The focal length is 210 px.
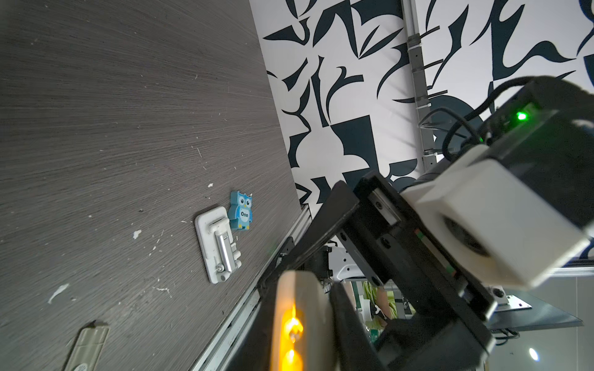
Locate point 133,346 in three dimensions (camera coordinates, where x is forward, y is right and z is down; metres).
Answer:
(0.232, -0.192, 0.177)

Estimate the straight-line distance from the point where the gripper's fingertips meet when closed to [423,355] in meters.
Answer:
0.070

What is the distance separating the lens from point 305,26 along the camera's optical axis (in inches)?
26.51

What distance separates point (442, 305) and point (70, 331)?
309mm

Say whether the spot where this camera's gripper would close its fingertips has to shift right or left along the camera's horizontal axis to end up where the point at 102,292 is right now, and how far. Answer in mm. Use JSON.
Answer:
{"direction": "left", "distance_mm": 209}

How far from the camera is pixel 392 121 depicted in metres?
0.667

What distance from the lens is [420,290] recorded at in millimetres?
127

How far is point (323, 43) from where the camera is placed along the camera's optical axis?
26.38 inches

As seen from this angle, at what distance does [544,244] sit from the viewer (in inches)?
2.17

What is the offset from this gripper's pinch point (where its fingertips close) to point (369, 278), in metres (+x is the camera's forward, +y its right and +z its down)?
(0.075, 0.054, 0.026)

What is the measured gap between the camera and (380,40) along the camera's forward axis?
2.047ft

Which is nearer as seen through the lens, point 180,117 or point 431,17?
point 180,117

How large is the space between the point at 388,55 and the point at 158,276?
733mm

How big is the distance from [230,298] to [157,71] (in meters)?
0.371

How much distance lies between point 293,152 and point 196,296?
55.2 centimetres

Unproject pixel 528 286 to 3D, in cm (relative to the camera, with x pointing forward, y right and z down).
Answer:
(6.3, 6.8, 3.1)

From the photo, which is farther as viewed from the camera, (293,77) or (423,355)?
(293,77)

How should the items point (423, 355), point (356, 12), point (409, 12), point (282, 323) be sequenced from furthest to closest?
point (356, 12) → point (409, 12) → point (423, 355) → point (282, 323)

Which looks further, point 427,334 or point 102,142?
point 102,142

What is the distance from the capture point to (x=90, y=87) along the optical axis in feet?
0.768

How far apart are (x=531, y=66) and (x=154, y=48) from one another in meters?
0.858

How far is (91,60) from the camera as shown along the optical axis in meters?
0.238

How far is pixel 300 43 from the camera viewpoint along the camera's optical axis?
2.261 feet

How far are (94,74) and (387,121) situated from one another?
67.1 cm

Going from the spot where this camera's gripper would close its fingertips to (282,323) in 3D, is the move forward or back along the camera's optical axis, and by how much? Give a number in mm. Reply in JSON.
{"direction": "back", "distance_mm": 31}

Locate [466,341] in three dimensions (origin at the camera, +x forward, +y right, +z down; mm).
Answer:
(104, 81, 77)

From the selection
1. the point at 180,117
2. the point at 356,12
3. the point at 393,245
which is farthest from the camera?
the point at 356,12
